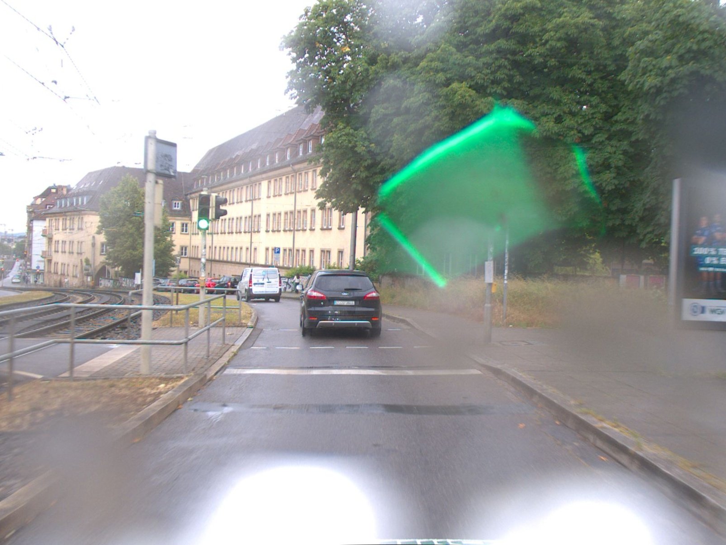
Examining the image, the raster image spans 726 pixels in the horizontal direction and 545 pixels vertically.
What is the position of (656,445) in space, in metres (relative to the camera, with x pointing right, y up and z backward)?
(2.37, -1.33, -5.83)

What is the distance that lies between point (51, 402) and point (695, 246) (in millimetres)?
8070

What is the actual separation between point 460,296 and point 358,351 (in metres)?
10.9

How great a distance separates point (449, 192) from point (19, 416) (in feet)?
88.6

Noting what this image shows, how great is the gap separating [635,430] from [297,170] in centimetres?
7247

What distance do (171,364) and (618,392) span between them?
6478 millimetres

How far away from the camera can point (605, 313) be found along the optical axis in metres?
18.9

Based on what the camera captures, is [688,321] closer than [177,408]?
No

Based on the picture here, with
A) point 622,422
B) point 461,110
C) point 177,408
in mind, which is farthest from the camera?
point 461,110

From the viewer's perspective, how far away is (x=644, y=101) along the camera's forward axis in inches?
886

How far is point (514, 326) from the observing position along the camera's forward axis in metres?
18.8

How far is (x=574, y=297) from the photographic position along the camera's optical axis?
65.6 feet

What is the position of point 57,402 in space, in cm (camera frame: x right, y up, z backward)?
(-316, -128, -776)

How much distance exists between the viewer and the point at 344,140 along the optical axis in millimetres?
33242

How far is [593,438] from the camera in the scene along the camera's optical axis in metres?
6.61

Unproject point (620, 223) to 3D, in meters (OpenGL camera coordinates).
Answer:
(10.92, 1.97, -30.63)

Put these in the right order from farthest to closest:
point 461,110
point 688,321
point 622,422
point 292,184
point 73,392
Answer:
point 292,184
point 461,110
point 688,321
point 73,392
point 622,422

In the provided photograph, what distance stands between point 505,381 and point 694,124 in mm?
14751

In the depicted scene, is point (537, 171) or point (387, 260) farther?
point (387, 260)

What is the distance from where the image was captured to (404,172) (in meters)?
32.4

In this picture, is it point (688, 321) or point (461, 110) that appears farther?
point (461, 110)

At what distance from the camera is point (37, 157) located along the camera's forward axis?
27.3m

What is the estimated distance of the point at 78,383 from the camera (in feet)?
29.8
